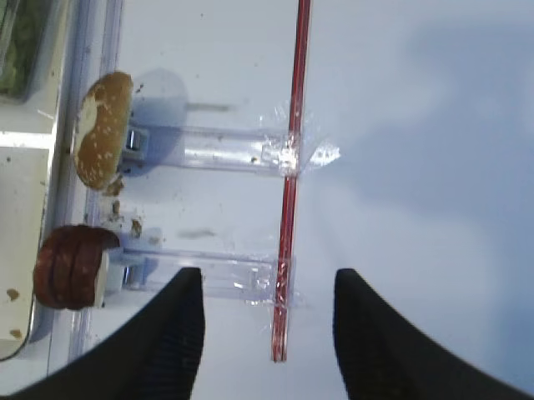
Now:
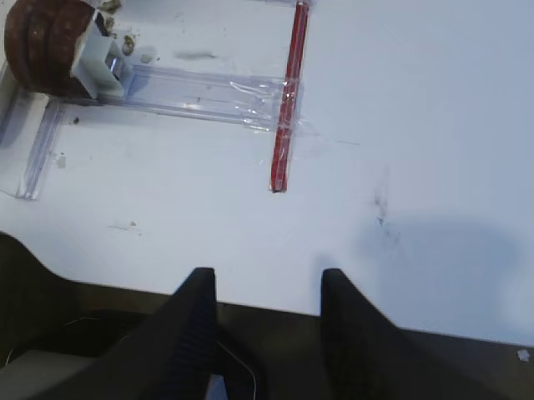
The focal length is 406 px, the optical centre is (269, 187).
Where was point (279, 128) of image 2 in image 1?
[276, 306]
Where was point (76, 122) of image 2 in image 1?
[103, 306]
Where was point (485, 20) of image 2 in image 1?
[464, 179]
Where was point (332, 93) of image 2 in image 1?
[321, 265]
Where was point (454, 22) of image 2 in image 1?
[433, 183]
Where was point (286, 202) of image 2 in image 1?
[287, 370]
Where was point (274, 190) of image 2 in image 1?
[275, 360]
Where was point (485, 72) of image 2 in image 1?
[460, 237]
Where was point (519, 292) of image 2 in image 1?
out of view
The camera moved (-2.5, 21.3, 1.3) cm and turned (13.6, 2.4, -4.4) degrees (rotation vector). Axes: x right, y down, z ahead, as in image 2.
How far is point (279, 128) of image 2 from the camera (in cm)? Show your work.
Same point in image 1: (276, 306)
Lens distortion: small
Without the rotation = (276, 306) rotated by (-13.6, -2.4, 4.4) degrees = (245, 420)
Parallax in y = 420 - 128 = 292 px
Pixels from centre = 420 - 187 = 233 px
Depth = (focal length × move down - pixels from centre × move ahead) / parallax = (406 × 21.3 - 233 × 1.3) / 292 = (8647.8 - 302.9) / 292 = 8344.9 / 292 = 28.6 cm
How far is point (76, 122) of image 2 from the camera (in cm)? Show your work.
Same point in image 1: (103, 306)
Lens distortion: small
Without the rotation = (103, 306) rotated by (-13.6, -2.4, 4.4) degrees = (50, 408)
Parallax in y = 408 - 122 = 286 px
Pixels from centre = 408 - 187 = 221 px
Depth = (focal length × move down - pixels from centre × move ahead) / parallax = (406 × 21.3 - 221 × 1.3) / 286 = (8647.8 - 287.3) / 286 = 8360.5 / 286 = 29.2 cm
